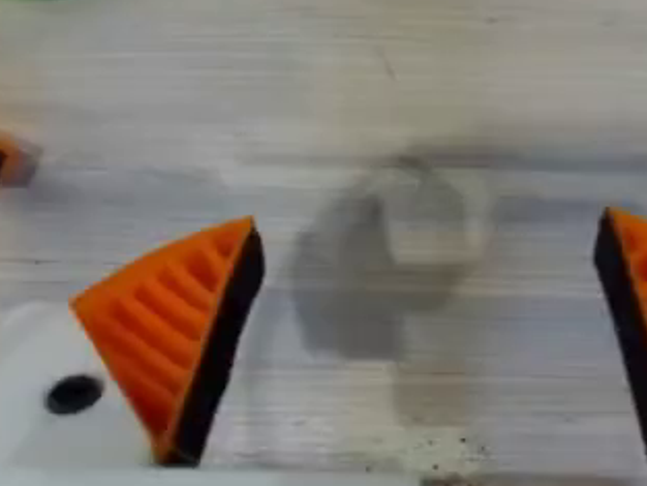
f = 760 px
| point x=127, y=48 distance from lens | 35 cm |
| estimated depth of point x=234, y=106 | 35 cm |
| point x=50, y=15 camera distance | 35 cm |
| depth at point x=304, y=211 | 35 cm |
